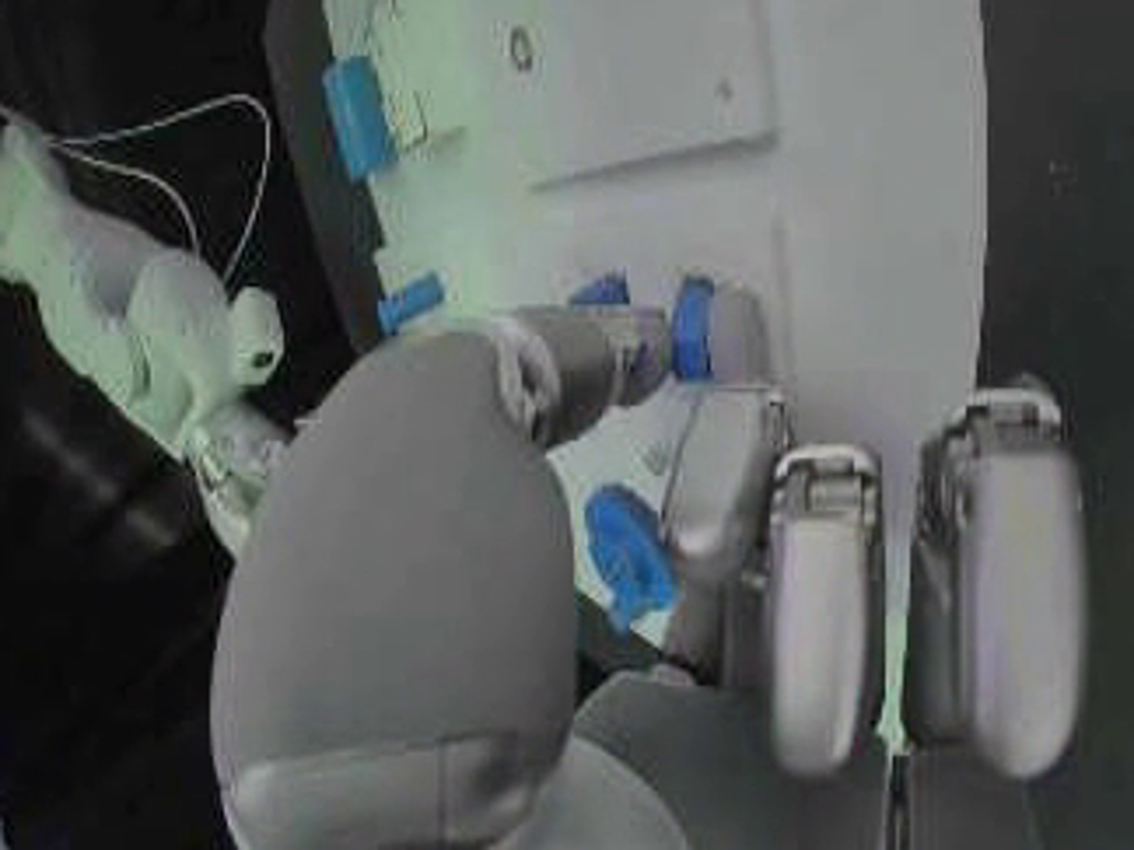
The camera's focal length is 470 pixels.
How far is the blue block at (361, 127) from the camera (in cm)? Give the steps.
True size: about 5.7 cm
Edge pixels: (345, 64), (373, 173)
Size in the image = sqrt((373 - 345)^2 + (173 - 64)^2) = 113 px
Distance = focal length * true size / size in the image = 470 * 5.7 / 113 = 23.7 cm
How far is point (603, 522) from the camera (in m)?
0.232
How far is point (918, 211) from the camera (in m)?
0.095
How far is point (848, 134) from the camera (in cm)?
9.8
